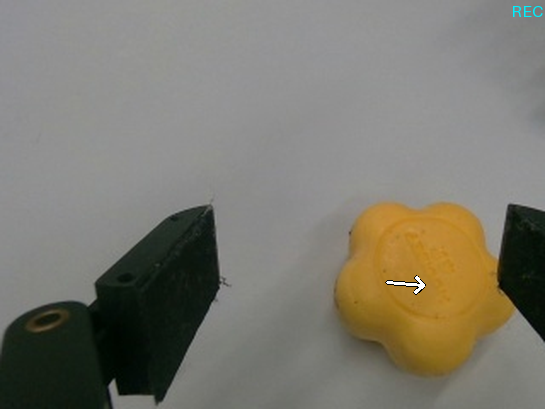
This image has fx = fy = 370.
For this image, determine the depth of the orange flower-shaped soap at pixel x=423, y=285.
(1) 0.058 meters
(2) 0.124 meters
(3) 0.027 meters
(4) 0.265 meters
(2)
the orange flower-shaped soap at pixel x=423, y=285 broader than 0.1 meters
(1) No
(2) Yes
(1)
